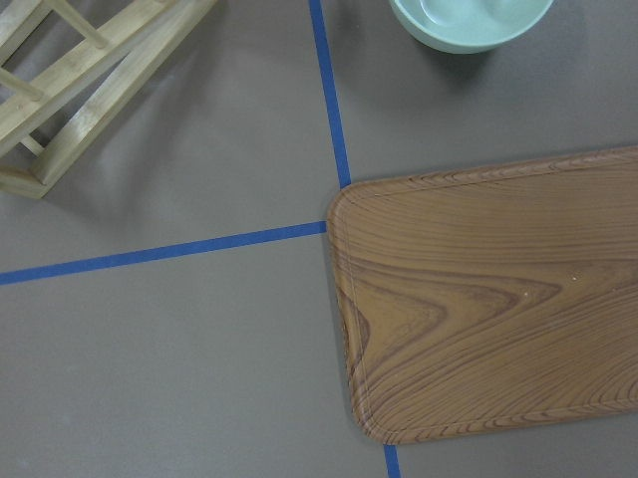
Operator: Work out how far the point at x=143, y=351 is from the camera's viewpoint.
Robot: Its depth is about 39.1 centimetres.
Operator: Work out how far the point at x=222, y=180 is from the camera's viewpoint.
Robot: Its depth is about 39.6 centimetres.
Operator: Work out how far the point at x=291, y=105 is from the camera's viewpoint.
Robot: Its depth is about 39.7 centimetres.
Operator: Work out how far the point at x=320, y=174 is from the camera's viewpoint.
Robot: Its depth is about 39.5 centimetres.
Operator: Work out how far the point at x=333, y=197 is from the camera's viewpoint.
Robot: Its depth is about 39.1 centimetres.
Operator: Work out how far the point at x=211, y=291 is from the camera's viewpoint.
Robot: Its depth is about 39.3 centimetres.
